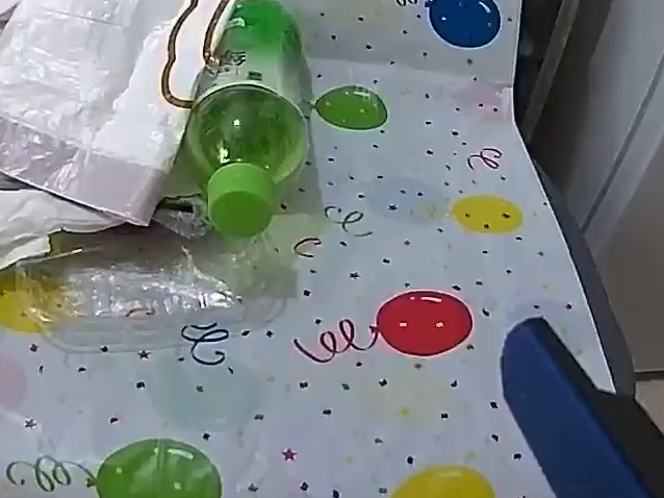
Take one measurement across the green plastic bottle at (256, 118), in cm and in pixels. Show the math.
True size ≈ 6.1 cm
Endpoints: (198, 96), (308, 139)
Size in pixels = √((308 - 198)² + (139 - 96)²) = 118 px
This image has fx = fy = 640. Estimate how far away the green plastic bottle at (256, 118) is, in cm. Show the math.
Distance from the camera = focal length × true size / size in pixels = 640 × 6.1 / 118 = 33.1 cm
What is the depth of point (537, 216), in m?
0.370
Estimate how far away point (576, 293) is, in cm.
31.9
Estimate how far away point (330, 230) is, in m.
0.367
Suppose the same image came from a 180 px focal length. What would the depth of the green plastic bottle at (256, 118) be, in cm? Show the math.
Distance from the camera = focal length × true size / size in pixels = 180 × 6.1 / 118 = 9.3 cm
